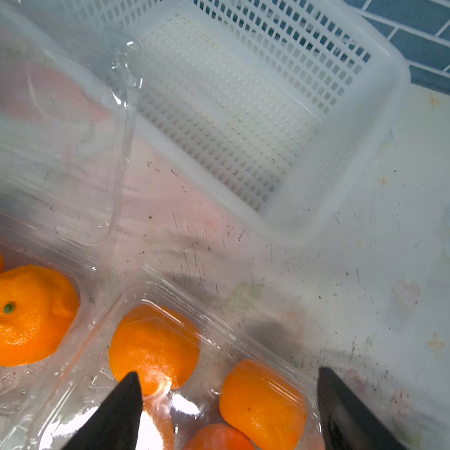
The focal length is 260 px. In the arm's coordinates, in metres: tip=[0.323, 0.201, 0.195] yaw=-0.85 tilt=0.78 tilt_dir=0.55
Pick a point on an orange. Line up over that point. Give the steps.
Orange: at (24, 306)
Where the gripper would land: (197, 343)
Offset right in the picture ≈ -0.140 m
Offset up in the picture ≈ 0.027 m
Picture right, in the arm's axes = (cos(yaw), sin(yaw)) = (cos(-0.85), sin(-0.85)) = (0.660, -0.751)
Picture up, in the arm's axes = (-sin(yaw), cos(yaw)) = (0.751, 0.660)
Move = offset right × picture right + offset up × picture up = -0.140 × (0.660, -0.751) + 0.027 × (0.751, 0.660) = (-0.072, 0.123) m
New position = tip + move = (0.323, 0.201) + (-0.072, 0.123) = (0.251, 0.324) m
Length of the move = √((-0.072)² + 0.123²) = 0.143 m
Lined up before the move (within 0.02 m)? 0.143 ≥ 0.02, so no
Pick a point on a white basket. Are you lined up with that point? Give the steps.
White basket: at (276, 82)
Where the gripper would land: (197, 343)
Offset right in the picture ≈ 0.108 m
Offset up in the picture ≈ 0.330 m
Picture right, in the arm's axes = (cos(yaw), sin(yaw)) = (cos(-0.85), sin(-0.85)) = (0.660, -0.751)
Picture up, in the arm's axes = (-sin(yaw), cos(yaw)) = (0.751, 0.660)
Move = offset right × picture right + offset up × picture up = 0.108 × (0.660, -0.751) + 0.330 × (0.751, 0.660) = (0.319, 0.137) m
New position = tip + move = (0.323, 0.201) + (0.319, 0.137) = (0.642, 0.338) m
Length of the move = √(0.319² + 0.137²) = 0.347 m
Lined up (within 0.02 m)? 0.347 ≥ 0.02, so no
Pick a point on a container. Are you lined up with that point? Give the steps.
Container: at (72, 396)
Where the gripper would land: (197, 343)
Offset right in the picture ≈ -0.112 m
Offset up in the picture ≈ -0.047 m
Picture right, in the arm's axes = (cos(yaw), sin(yaw)) = (cos(-0.85), sin(-0.85)) = (0.660, -0.751)
Picture up, in the arm's axes = (-sin(yaw), cos(yaw)) = (0.751, 0.660)
Move = offset right × picture right + offset up × picture up = -0.112 × (0.660, -0.751) + (-0.047) × (0.751, 0.660) = (-0.109, 0.053) m
New position = tip + move = (0.323, 0.201) + (-0.109, 0.053) = (0.214, 0.254) m
Length of the move = √((-0.109)² + 0.053²) = 0.121 m
Lined up (within 0.02 m)? 0.121 ≥ 0.02, so no
